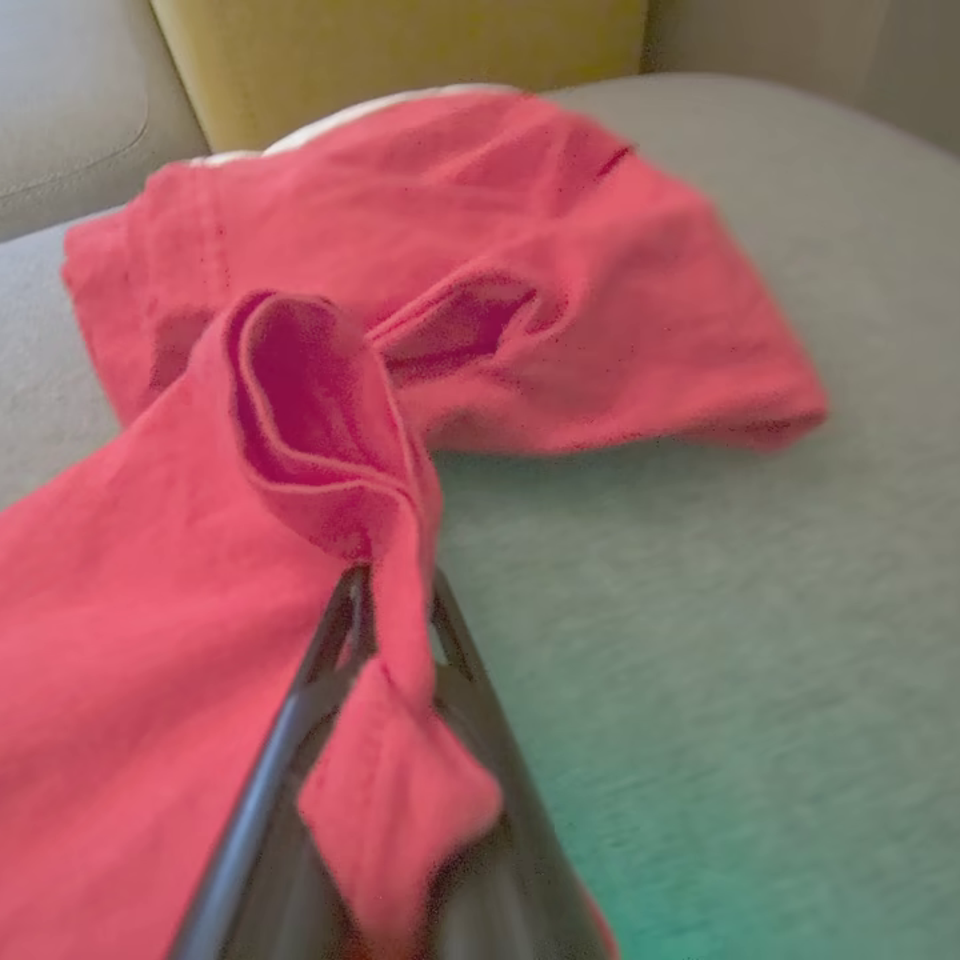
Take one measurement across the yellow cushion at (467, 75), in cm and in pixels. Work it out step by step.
Actual span: about 30.5 cm
Endpoints: (182, 75), (624, 75)
Span in the image = 624 - 182 = 442 px
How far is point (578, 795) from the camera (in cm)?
11.6
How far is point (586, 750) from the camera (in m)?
0.121
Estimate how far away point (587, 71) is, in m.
0.446
